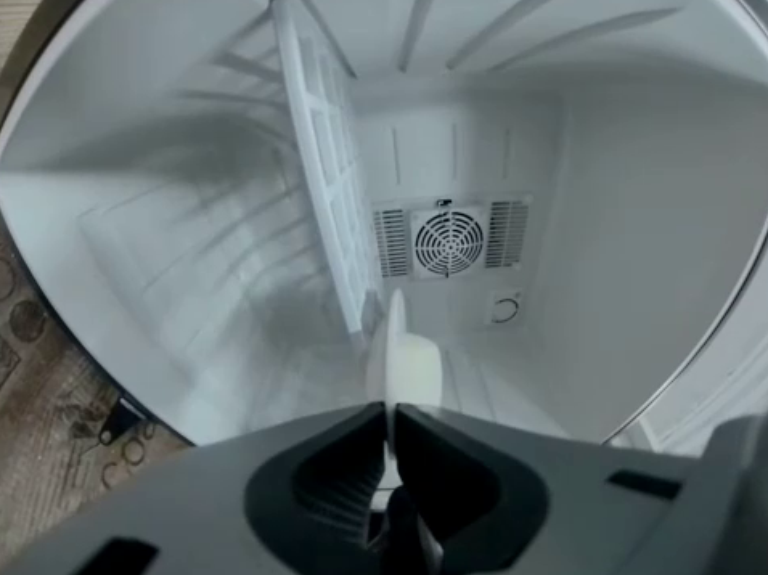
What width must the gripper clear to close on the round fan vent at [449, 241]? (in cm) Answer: 7.8 centimeters.
